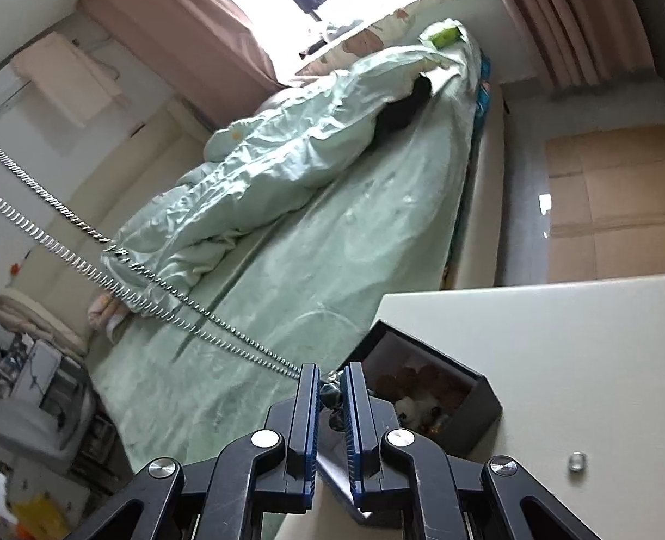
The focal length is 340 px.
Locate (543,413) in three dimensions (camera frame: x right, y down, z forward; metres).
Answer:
(0.142, 0.093, 0.176)

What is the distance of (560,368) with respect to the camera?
0.615ft

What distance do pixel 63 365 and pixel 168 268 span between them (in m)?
1.18

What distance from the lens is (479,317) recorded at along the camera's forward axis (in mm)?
261

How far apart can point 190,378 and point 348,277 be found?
12.63 inches

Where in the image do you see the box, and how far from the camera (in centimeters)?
(481, 407), 17.6 centimeters

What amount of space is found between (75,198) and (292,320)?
2042 mm

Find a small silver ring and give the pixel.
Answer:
(577, 461)

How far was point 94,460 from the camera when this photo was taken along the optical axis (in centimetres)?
137.7

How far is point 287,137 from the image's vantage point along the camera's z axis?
1.08 meters

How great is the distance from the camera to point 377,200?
0.51m

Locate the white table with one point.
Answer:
(623, 349)

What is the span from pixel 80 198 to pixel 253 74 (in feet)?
4.29

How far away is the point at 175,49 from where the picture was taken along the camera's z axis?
1630mm

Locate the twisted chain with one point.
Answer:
(48, 240)

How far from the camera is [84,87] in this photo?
1.52 m

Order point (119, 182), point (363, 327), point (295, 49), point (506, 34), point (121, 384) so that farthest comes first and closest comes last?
point (295, 49) → point (119, 182) → point (506, 34) → point (121, 384) → point (363, 327)

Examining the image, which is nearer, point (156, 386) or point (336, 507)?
point (336, 507)

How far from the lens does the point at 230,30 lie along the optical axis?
1.42m

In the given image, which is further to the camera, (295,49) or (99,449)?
(295,49)

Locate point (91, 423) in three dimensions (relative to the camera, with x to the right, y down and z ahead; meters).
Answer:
(-0.965, 0.599, 0.975)
